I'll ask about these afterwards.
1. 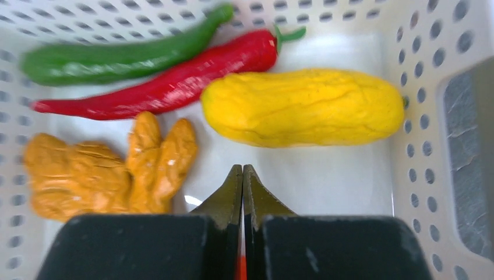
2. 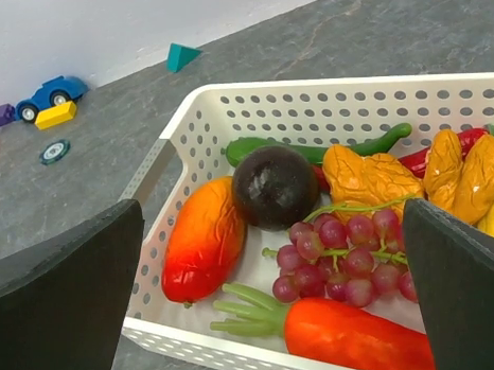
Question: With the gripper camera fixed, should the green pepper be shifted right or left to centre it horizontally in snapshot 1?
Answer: right

